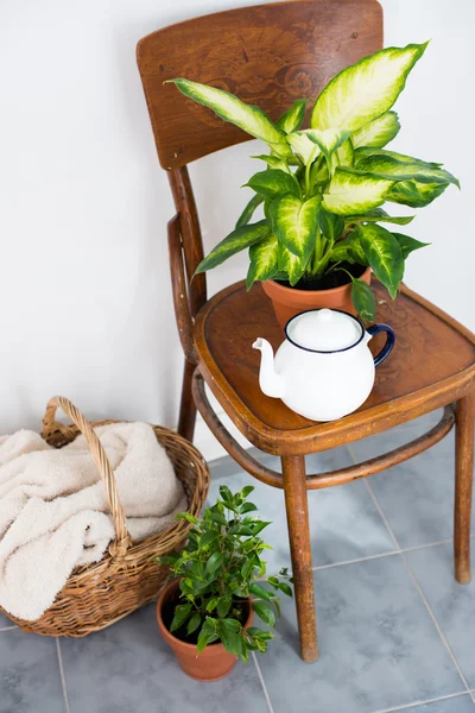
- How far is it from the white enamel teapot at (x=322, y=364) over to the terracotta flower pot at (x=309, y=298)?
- ~0.16 m.
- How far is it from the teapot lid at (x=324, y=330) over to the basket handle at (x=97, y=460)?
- ~0.48 m.
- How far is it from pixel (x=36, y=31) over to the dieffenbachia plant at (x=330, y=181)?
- ~0.58 m.
